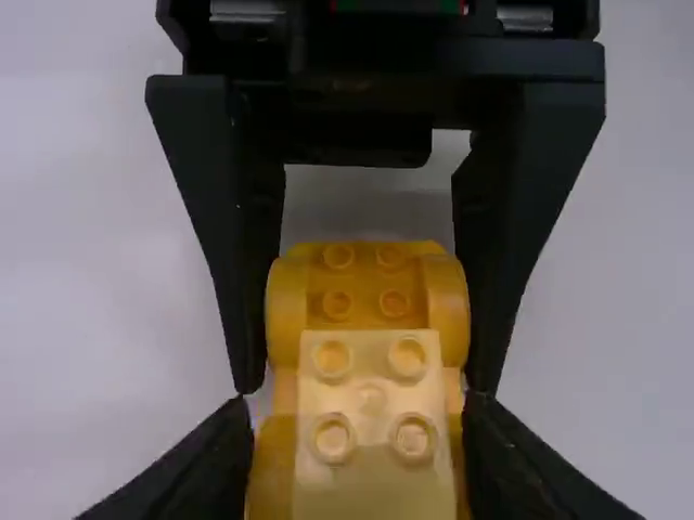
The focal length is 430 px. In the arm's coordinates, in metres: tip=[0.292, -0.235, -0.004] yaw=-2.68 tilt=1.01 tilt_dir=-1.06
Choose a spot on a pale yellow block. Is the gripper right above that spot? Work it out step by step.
Pale yellow block: at (371, 373)
Spot straight below the gripper: (358, 417)
Gap right in the picture ~ 0.003 m
Gap up in the picture ~ 0.009 m
Picture right, in the arm's axes = (cos(yaw), sin(yaw)) = (cos(-2.68), sin(-2.68)) = (-0.895, -0.445)
Picture up, in the arm's axes = (-sin(yaw), cos(yaw)) = (0.445, -0.895)
Move = gap right * picture right + gap up * picture up = 0.003 * (-0.895, -0.445) + 0.009 * (0.445, -0.895) = (0.001, -0.009) m
Target = tip + move = (0.292, -0.235) + (0.001, -0.009) = (0.293, -0.244) m
Length of the move = sqrt(0.001**2 + (-0.009)**2) = 0.009 m
Lined up (within 0.02 m)? 0.009 < 0.02, so yes
